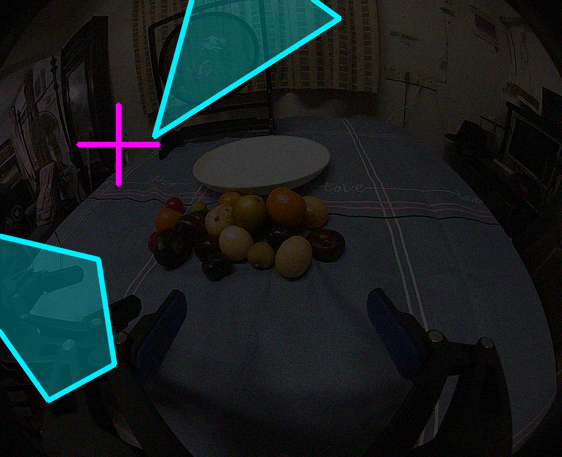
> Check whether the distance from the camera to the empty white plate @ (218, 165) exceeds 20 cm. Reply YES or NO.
YES
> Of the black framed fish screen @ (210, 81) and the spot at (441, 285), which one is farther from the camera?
the black framed fish screen @ (210, 81)
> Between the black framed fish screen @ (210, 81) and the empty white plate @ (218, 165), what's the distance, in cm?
30.0 cm
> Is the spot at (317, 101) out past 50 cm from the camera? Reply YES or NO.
YES
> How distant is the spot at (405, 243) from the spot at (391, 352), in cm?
19.2 cm
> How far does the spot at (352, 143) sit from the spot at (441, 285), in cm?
38.8 cm
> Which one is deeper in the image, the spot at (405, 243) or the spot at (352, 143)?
the spot at (352, 143)
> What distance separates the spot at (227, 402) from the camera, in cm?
12.0 cm
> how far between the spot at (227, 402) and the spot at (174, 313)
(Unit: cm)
9.4 cm
